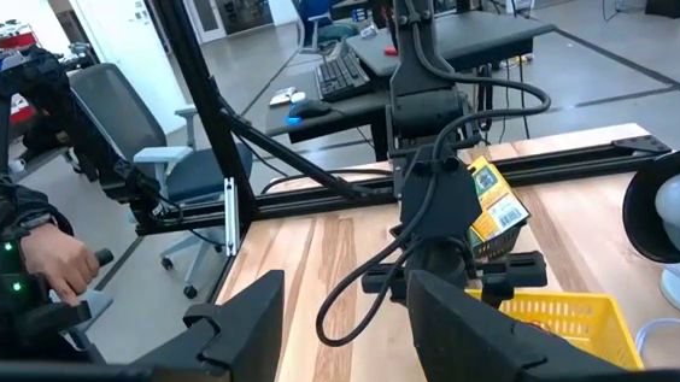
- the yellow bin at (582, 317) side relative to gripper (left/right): right
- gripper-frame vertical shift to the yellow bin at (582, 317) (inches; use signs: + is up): -7.5
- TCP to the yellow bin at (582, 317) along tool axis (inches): 10.2
